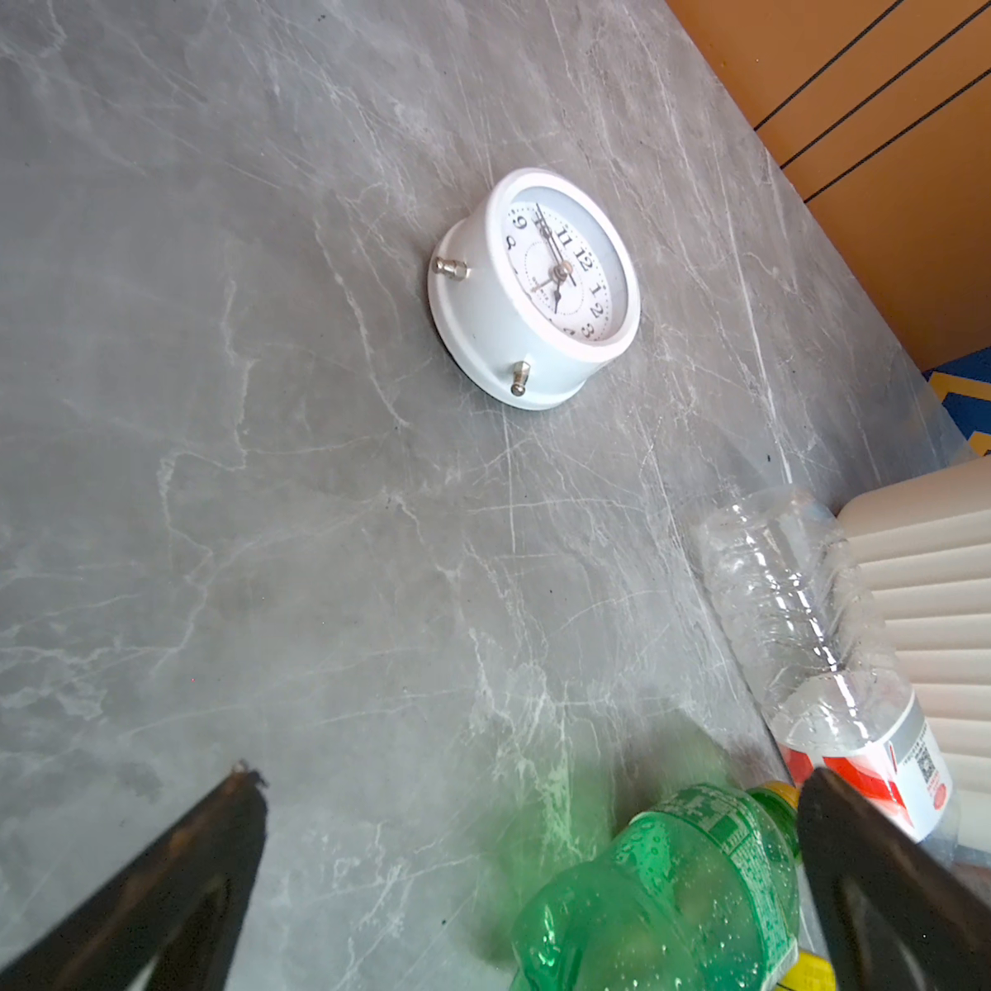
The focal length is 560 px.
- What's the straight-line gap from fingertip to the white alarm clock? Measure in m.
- 0.177 m
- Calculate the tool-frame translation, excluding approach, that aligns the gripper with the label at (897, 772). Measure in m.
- Right by 0.167 m and down by 0.134 m
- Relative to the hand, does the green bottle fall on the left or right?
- Right
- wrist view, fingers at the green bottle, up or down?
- Down
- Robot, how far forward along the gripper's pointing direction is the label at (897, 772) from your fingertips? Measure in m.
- 0.108 m
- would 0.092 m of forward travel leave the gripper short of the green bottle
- No
